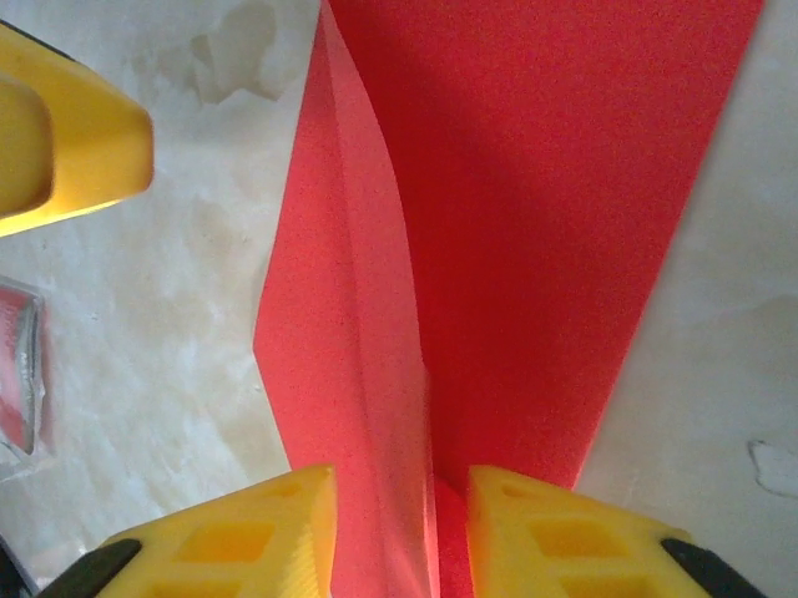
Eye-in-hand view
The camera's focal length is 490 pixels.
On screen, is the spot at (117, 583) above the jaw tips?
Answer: no
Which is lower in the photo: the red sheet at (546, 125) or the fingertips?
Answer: the fingertips
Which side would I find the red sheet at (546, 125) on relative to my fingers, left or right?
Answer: right
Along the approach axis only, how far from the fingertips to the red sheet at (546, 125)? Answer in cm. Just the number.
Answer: 2.8
